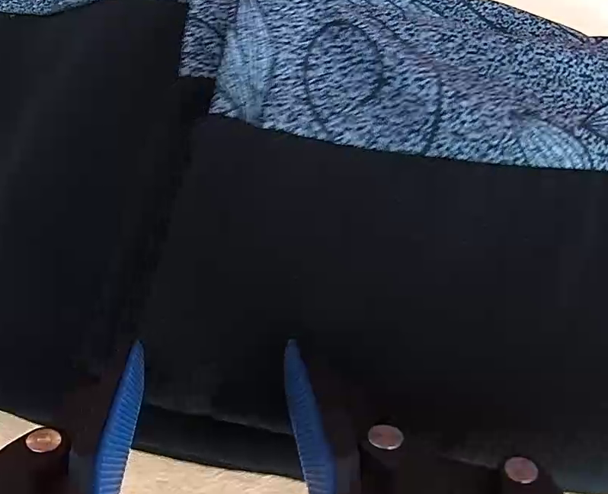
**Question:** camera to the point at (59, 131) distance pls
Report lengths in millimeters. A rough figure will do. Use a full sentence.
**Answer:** The point at (59, 131) has a depth from the camera of 177mm.

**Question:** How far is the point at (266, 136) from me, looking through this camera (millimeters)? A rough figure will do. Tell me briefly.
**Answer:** From the lens, the point at (266, 136) is about 165mm away.

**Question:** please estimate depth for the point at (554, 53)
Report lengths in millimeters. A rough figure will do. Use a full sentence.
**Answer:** Along the camera's viewing axis, the point at (554, 53) is 176mm out.

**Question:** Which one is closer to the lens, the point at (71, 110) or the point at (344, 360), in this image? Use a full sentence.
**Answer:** In the comparison between the point at (71, 110) and the point at (344, 360), the closer to the camera is the point at (344, 360).

